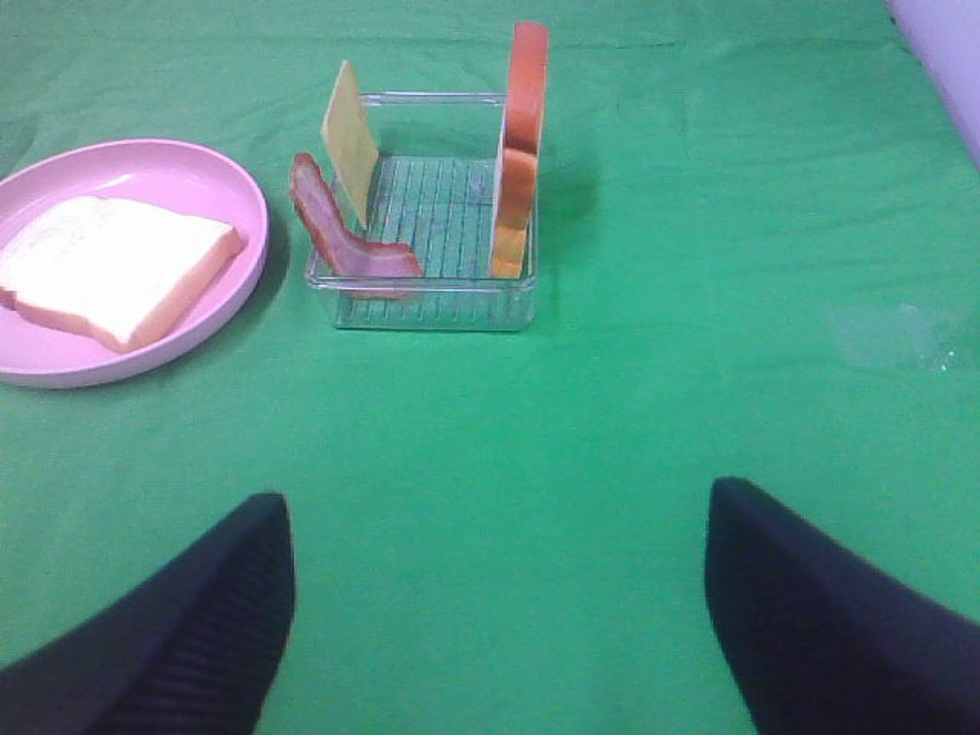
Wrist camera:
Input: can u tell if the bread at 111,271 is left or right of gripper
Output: left
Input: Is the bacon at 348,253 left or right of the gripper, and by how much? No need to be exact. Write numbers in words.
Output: left eight centimetres
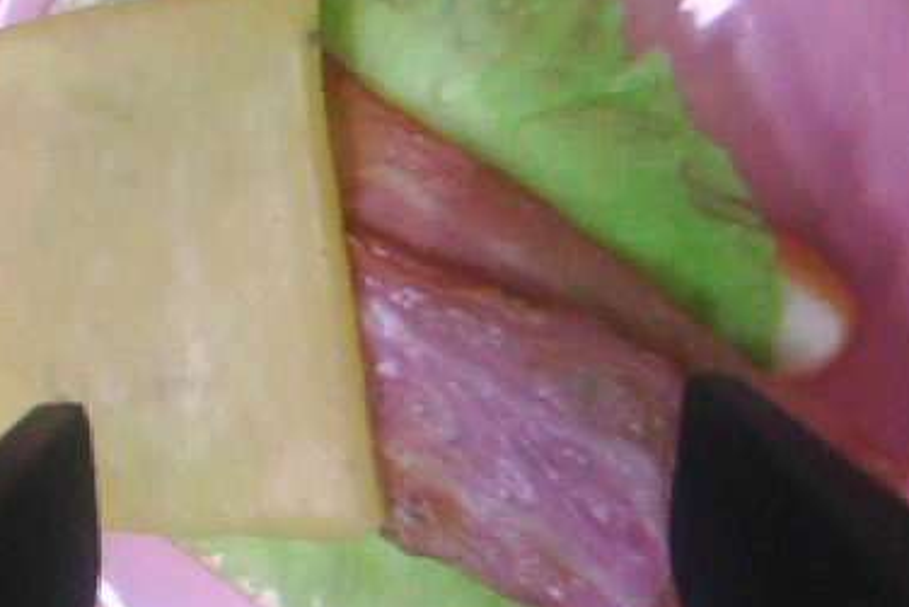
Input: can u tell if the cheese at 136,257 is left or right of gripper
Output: left
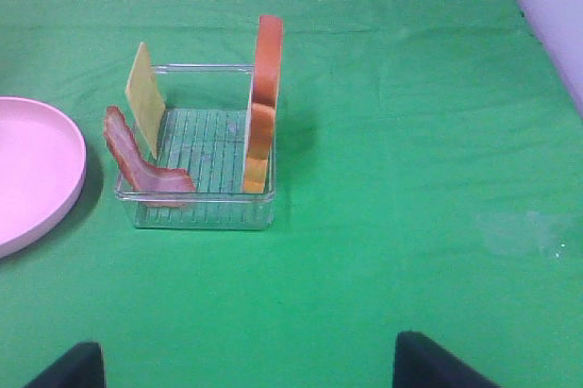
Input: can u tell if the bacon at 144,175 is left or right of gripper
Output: left
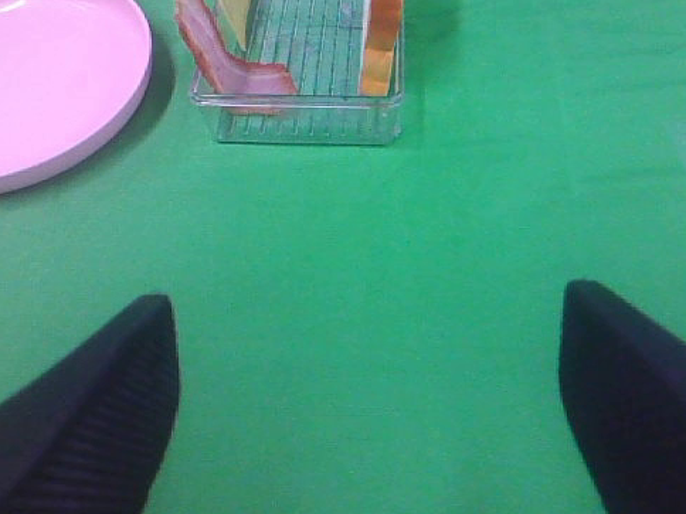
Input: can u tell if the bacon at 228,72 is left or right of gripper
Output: left
